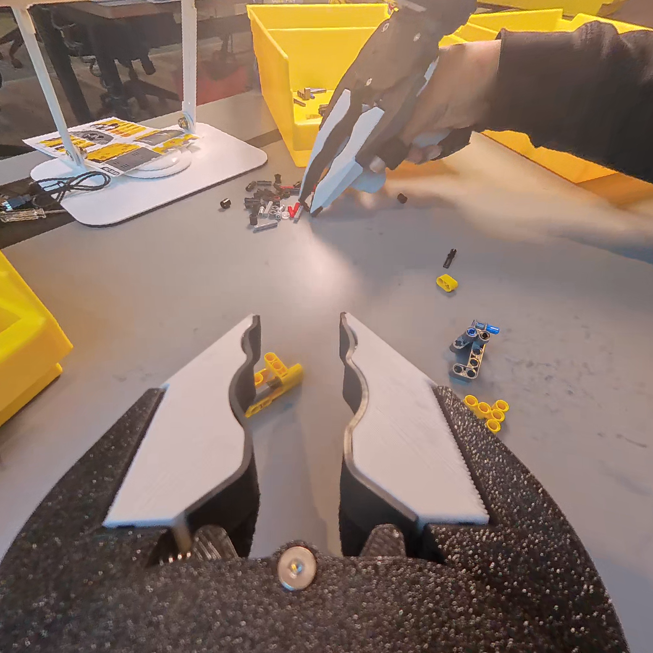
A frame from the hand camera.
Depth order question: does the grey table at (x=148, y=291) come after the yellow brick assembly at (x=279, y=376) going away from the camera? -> yep
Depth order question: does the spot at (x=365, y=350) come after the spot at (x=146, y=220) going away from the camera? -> nope
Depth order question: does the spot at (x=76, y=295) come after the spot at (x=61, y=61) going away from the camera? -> nope
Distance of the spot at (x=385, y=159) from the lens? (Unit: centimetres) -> 32.4 cm
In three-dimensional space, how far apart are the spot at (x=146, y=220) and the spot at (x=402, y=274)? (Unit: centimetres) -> 24.6 cm
